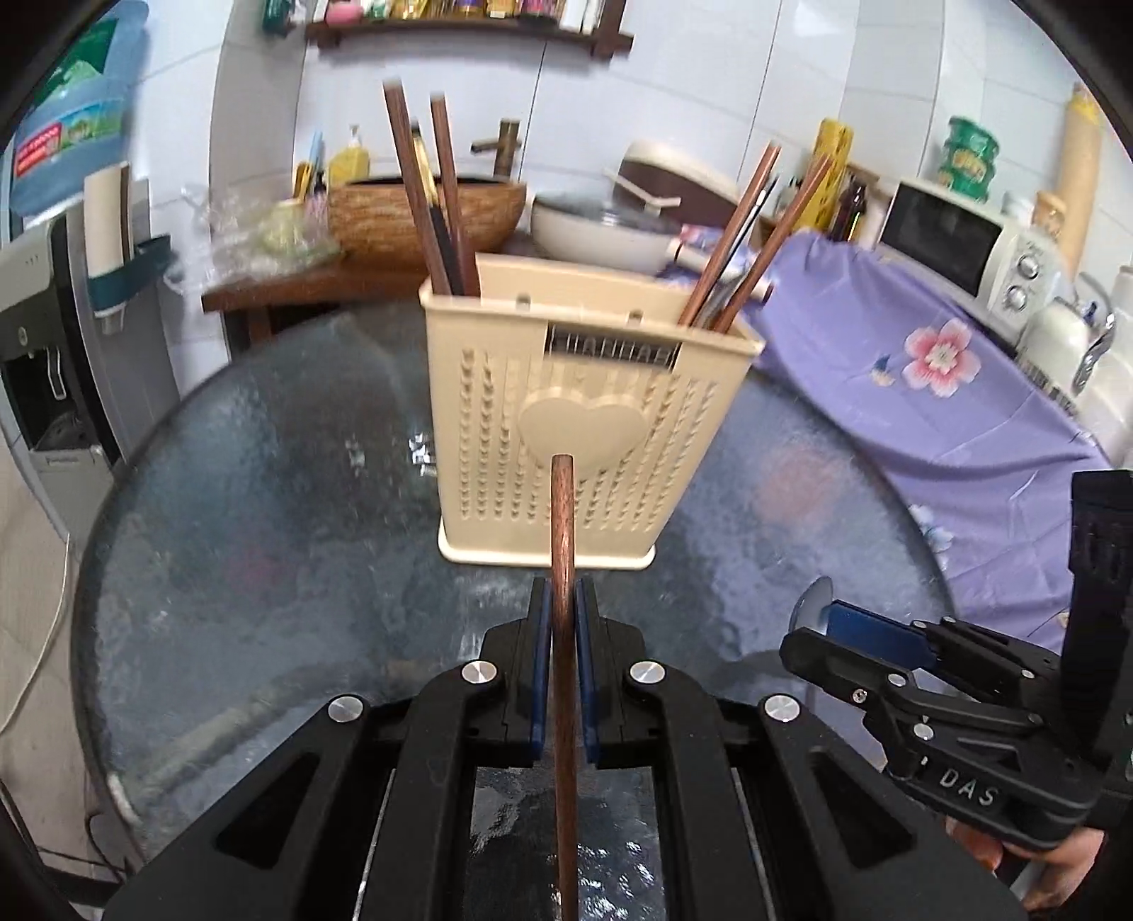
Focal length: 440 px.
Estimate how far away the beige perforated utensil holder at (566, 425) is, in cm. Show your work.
Actual size ≈ 12.9 cm
Opposite edges: (431, 406), (720, 423)
Size in pixels = sqrt((720 - 431)^2 + (423 - 406)^2) = 289 px
Depth = focal length * actual size / size in pixels = 440 * 12.9 / 289 = 19.6 cm
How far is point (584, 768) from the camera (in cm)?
17.2
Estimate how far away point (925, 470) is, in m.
0.510
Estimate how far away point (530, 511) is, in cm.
22.7
